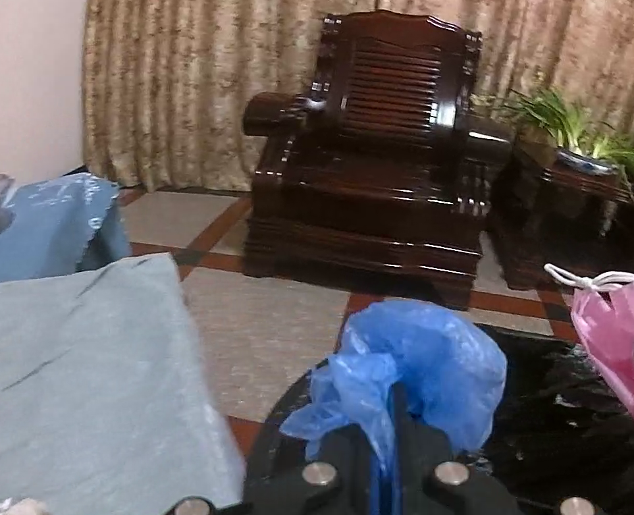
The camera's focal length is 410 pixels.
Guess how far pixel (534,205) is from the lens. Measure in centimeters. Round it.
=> 132 centimeters from the camera.
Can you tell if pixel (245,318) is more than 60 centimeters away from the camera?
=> yes
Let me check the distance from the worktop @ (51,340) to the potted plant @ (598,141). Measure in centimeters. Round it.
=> Around 172 centimeters, point to point.
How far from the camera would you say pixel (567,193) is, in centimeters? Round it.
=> About 125 centimeters.
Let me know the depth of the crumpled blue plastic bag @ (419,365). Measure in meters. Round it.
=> About 0.11 meters from the camera.
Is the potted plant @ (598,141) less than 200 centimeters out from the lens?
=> yes
